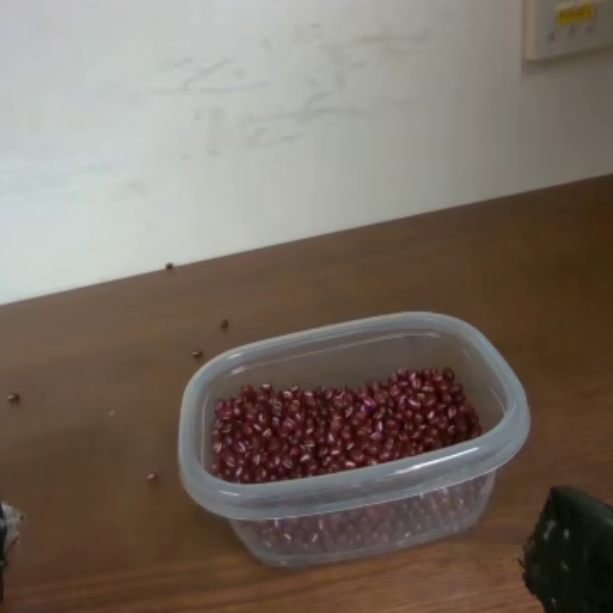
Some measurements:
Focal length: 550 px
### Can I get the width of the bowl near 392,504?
Somewhere near 155 millimeters.

